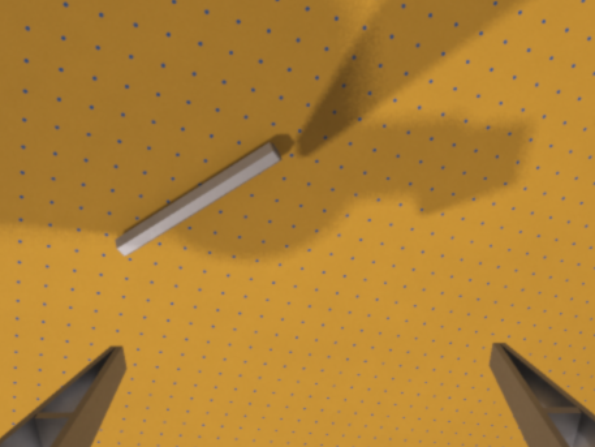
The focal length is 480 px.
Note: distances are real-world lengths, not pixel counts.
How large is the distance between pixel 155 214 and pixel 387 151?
0.274ft

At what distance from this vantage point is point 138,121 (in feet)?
0.499

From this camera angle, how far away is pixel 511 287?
21.1 centimetres

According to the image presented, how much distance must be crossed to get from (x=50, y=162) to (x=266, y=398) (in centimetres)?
14.3

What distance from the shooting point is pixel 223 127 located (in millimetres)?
156

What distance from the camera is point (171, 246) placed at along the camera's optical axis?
17.9cm

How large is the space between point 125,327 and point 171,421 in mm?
63

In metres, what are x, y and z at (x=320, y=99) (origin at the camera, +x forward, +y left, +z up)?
(0.155, -0.008, 0.040)

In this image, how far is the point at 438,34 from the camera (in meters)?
0.148

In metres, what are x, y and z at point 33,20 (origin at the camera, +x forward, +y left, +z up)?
(0.134, 0.073, 0.056)

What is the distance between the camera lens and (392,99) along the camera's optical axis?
0.158m

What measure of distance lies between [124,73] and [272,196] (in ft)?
0.204

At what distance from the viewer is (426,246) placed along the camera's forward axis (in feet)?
0.634

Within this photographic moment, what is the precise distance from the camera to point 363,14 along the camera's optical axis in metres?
0.142

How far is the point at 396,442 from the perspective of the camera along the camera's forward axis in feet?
0.868

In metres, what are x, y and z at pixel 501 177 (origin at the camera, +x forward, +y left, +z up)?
(0.180, -0.077, 0.017)
